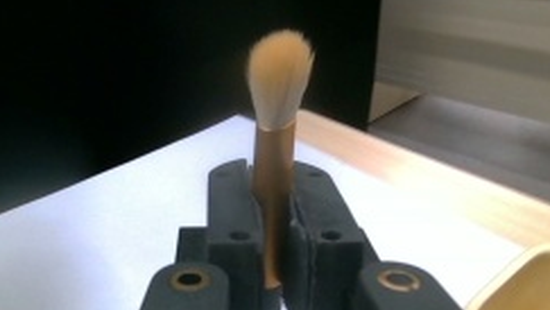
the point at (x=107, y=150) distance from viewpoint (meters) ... 1.21
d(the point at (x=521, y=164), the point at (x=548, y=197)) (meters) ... 0.20
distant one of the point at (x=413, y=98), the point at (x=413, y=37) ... point at (x=413, y=98)
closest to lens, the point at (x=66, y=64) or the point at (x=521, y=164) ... point at (x=66, y=64)
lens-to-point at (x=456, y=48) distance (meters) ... 1.59
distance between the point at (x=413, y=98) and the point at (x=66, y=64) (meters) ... 1.55
